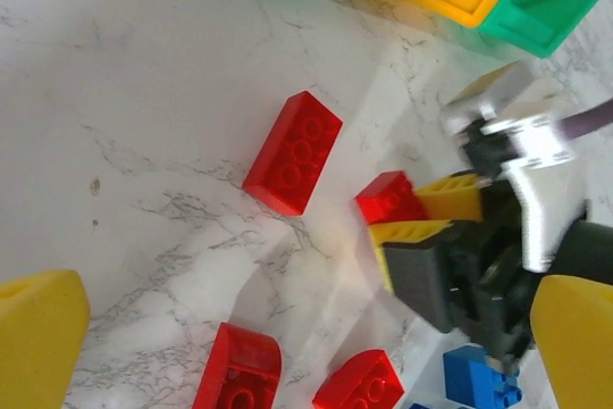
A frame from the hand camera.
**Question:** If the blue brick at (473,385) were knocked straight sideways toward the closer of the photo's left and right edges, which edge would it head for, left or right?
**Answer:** Right.

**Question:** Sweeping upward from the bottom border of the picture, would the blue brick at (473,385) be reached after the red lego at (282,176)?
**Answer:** No.

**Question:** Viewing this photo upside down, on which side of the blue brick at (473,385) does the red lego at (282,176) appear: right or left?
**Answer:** Right.

